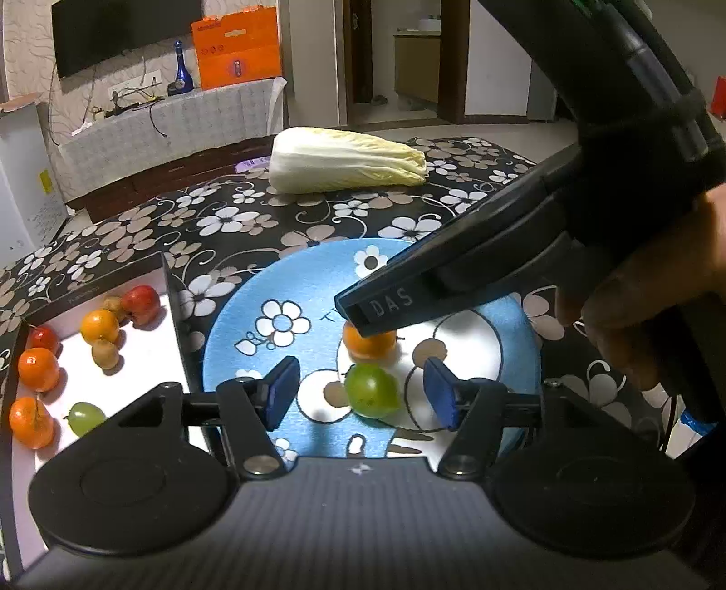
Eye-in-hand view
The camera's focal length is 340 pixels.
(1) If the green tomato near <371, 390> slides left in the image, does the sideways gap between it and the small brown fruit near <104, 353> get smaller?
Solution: yes
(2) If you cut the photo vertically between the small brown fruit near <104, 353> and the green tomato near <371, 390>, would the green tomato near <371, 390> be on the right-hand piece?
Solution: yes
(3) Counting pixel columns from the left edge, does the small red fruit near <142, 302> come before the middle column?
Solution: yes
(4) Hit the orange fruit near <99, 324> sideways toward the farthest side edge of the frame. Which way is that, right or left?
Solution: right
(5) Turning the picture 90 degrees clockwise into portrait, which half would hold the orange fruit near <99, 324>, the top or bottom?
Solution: top
